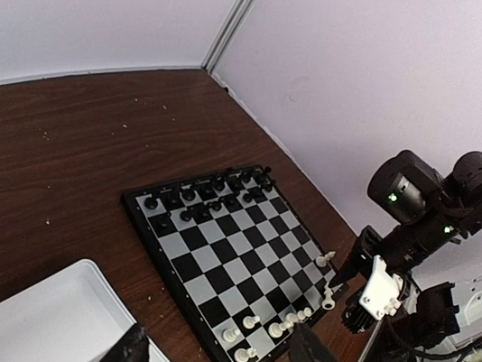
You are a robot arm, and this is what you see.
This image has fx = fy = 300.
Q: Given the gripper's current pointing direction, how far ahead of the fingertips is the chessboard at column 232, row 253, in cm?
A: Close to 26.6 centimetres.
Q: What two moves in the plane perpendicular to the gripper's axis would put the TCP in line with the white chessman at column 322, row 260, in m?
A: Shift 0.167 metres to the right and 0.220 metres down.
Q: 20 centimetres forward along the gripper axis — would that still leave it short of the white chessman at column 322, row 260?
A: yes
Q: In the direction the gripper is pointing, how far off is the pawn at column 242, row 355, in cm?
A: Still 13.5 centimetres.
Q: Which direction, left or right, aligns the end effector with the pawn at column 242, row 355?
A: The pawn at column 242, row 355? right.
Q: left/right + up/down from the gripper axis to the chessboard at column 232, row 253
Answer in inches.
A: In the gripper's frame, pointing the fingers straight at the chessboard at column 232, row 253 calls for a shift of 0.7 inches to the right and 6.7 inches down.
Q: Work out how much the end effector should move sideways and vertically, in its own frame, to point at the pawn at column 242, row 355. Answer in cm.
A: The alignment correction needed for the pawn at column 242, row 355 in the tool frame is 2.6 centimetres to the right and 21.9 centimetres down.
